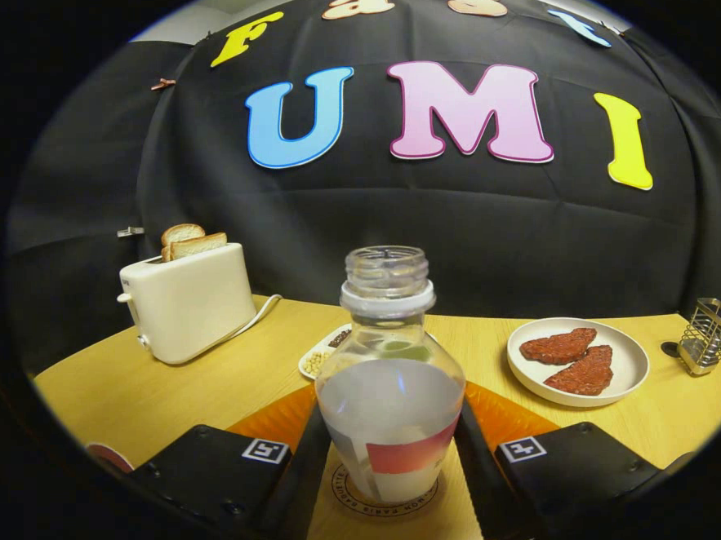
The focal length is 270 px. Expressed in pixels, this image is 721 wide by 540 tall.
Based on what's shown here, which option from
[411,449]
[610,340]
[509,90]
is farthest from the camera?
[509,90]

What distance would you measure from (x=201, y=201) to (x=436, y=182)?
68.9cm

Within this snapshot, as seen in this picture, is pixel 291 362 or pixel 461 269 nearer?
pixel 291 362

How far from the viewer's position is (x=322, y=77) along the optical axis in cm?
49.7

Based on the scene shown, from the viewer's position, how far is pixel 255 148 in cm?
60.1

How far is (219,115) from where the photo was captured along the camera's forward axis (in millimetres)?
619

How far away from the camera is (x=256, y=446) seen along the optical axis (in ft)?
0.22

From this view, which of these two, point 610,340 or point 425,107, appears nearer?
point 610,340

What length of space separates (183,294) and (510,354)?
0.43 metres

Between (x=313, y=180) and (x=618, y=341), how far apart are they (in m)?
0.67

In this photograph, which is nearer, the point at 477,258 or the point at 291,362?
the point at 291,362

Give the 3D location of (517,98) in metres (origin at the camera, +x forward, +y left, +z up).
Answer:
(0.380, -0.314, 0.429)

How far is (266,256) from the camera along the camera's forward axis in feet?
2.19

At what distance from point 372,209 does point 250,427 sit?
0.52 metres

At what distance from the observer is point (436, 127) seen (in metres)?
0.46

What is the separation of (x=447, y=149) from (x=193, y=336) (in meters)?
0.59

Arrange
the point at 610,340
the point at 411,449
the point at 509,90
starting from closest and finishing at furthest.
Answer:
the point at 411,449, the point at 610,340, the point at 509,90

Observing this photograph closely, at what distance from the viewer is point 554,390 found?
0.560 ft

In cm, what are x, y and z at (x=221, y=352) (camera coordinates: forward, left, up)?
(35.8, 22.0, -14.4)

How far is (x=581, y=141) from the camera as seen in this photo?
14.05 inches

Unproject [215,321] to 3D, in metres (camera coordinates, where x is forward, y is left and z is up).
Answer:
(0.381, 0.238, -0.093)

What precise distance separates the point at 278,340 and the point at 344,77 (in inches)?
26.28

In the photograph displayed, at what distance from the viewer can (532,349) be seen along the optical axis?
268 millimetres
